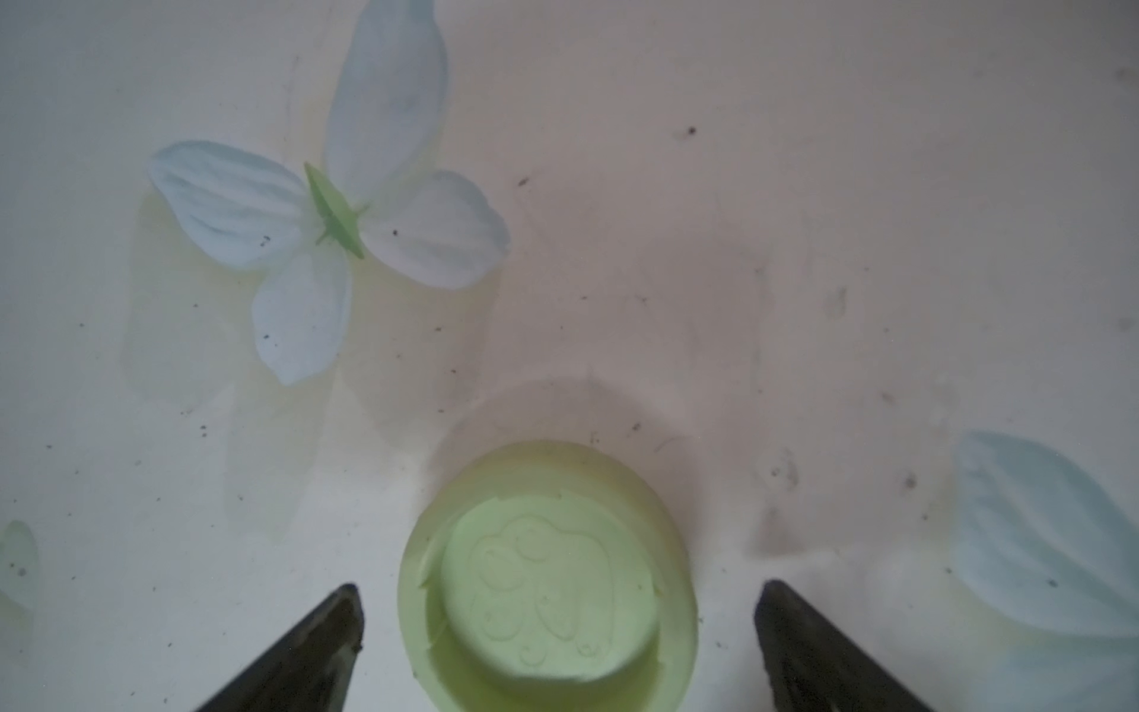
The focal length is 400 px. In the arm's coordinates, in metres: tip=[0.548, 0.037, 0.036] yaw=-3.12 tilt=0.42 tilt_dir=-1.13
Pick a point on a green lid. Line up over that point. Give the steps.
Green lid: pixel (547, 599)
Spot straight below the gripper: (574, 553)
Gap right in the image ≈ -0.008 m
Gap up in the image ≈ -0.014 m
Image right, in the arm's axes = (cos(yaw), sin(yaw)) = (cos(-3.12), sin(-3.12)) = (-1.000, -0.022)
Image up, in the arm's axes = (-sin(yaw), cos(yaw)) = (0.022, -1.000)
Move = gap right × image right + gap up × image up = -0.008 × (-1.000, -0.022) + (-0.014) × (0.022, -1.000) = (0.008, 0.014) m
Target = tip + move = (0.548, 0.037) + (0.008, 0.014) = (0.556, 0.051) m
Distance to move = √(0.008² + 0.014²) = 0.016 m
Already lined up (within 0.02 m)? 0.016 < 0.02, so yes
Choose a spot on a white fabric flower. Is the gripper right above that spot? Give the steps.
White fabric flower: pixel (270, 223)
Spot straight below the gripper: (574, 553)
Gap right in the image ≈ -0.097 m
Gap up in the image ≈ 0.090 m
Image right, in the arm's axes = (cos(yaw), sin(yaw)) = (cos(-3.12), sin(-3.12)) = (-1.000, -0.022)
Image up, in the arm's axes = (-sin(yaw), cos(yaw)) = (0.022, -1.000)
Move = gap right × image right + gap up × image up = -0.097 × (-1.000, -0.022) + 0.090 × (0.022, -1.000) = (0.099, -0.088) m
Target = tip + move = (0.548, 0.037) + (0.099, -0.088) = (0.647, -0.051) m
Distance to move = √(0.099² + (-0.088)²) = 0.132 m
Lined up (within 0.02 m)? 0.132 ≥ 0.02, so no
